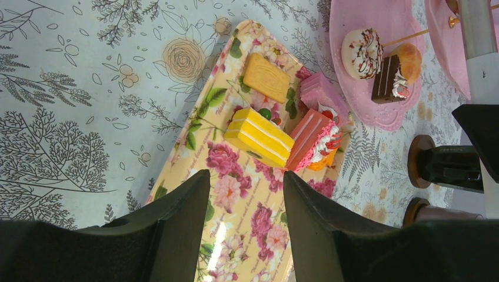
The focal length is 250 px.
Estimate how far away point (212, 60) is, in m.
0.24
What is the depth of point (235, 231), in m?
0.26
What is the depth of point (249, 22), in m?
0.24
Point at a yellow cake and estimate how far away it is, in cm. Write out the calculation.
Position in the image: (253, 134)
Opposite edges: (231, 120), (289, 154)
Size in pixels = √((289 - 231)² + (154 - 120)²) = 67 px
Actual size ≈ 6.8 cm
Distance = focal length × actual size / size in pixels = 250 × 6.8 / 67 = 25.4 cm
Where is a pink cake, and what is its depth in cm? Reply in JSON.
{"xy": [318, 91], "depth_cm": 27.5}
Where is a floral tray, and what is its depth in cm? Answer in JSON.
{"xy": [245, 252], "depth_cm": 26.6}
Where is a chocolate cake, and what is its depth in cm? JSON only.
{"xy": [390, 91], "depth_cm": 37.2}
